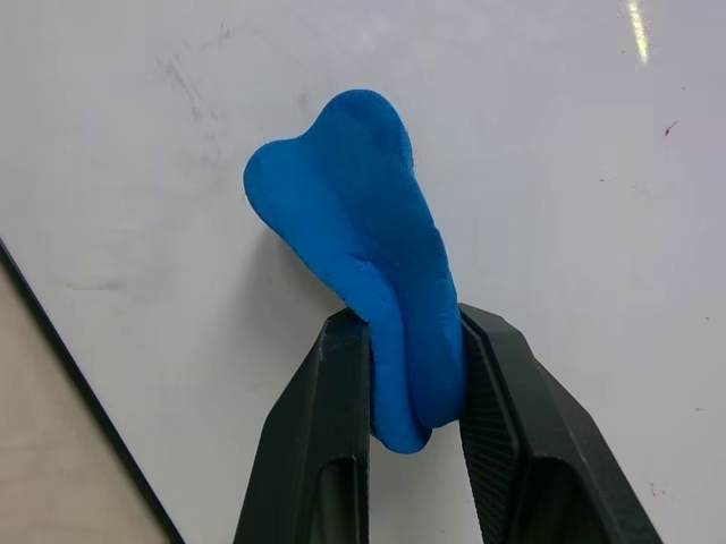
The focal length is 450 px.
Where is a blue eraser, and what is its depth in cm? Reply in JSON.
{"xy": [336, 189], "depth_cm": 9.7}
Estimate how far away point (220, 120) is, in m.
0.13
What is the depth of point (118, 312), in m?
0.13
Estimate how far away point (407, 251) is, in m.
0.09
